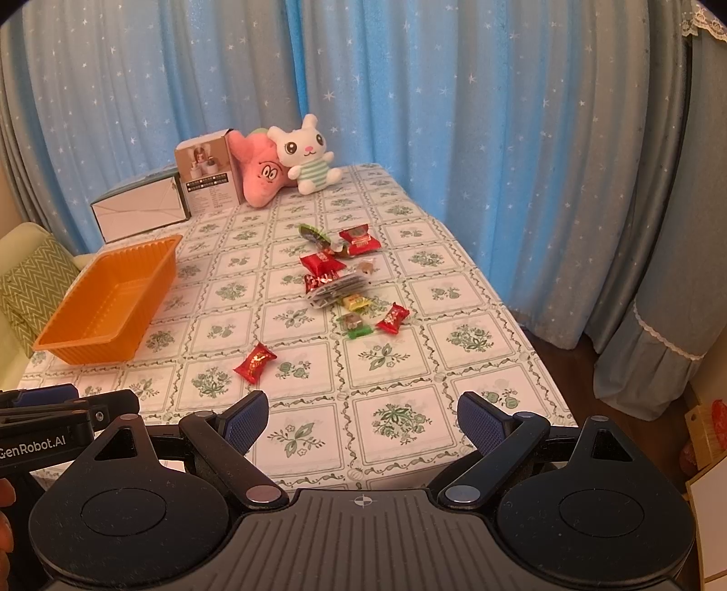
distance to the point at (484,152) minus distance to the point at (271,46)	7.8 in
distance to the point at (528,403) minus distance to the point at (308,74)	-17.4 in
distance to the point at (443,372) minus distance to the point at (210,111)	-19.9 in
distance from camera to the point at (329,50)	27.7 in
